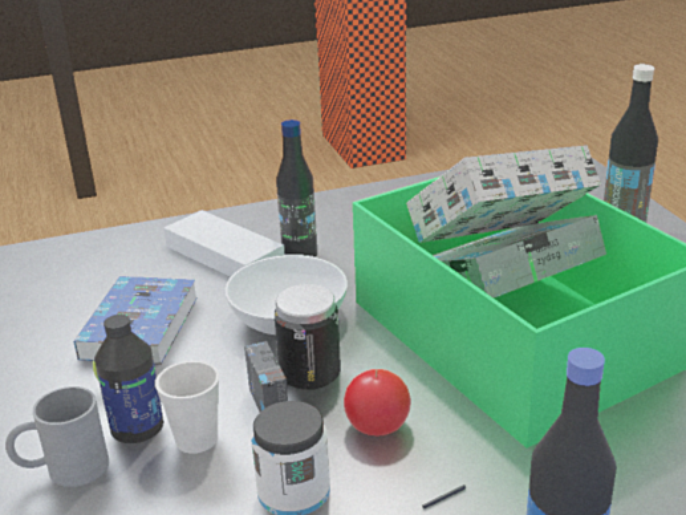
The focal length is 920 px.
Depth reading at the box at (264, 376), in m? Digits only. -> 1.131
distance from the box at (264, 376) to the book at (146, 309), in m? Digits only. -> 0.293
The mug at (65, 442) and the book at (146, 309): how much farther off is the second one, in m? Digits only. -> 0.298
How far is pixel (528, 274) from me, looking through this camera, in m? Digits only. -> 1.206
Measure pixel (519, 425) to the mug at (65, 442), straight line. Answer in m. Digits only. -> 0.527
Is pixel (565, 224) nearer the camera than pixel (292, 499) is? Answer yes or no. -> No.
